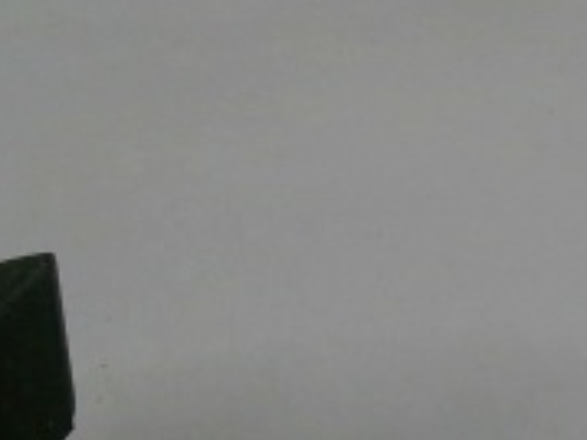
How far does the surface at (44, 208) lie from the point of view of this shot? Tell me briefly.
The camera depth at the surface at (44, 208) is 8.1 inches.
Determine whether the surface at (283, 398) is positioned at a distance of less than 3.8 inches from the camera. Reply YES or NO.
NO
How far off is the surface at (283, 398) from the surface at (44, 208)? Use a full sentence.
The distance of the surface at (44, 208) from the surface at (283, 398) is about 3.5 inches.
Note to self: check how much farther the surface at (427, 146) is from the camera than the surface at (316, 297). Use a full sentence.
Relative to the surface at (316, 297), the surface at (427, 146) is further back by 1.7 inches.
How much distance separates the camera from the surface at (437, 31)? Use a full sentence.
From where the picture was taken, the surface at (437, 31) is about 10.9 inches away.
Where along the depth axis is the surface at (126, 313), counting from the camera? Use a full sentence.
The camera is separated from the surface at (126, 313) by 7.2 inches.
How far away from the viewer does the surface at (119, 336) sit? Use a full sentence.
In this image, the depth of the surface at (119, 336) is roughly 7.0 inches.
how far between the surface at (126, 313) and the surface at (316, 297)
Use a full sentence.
From the surface at (126, 313) to the surface at (316, 297) it is 1.9 inches.
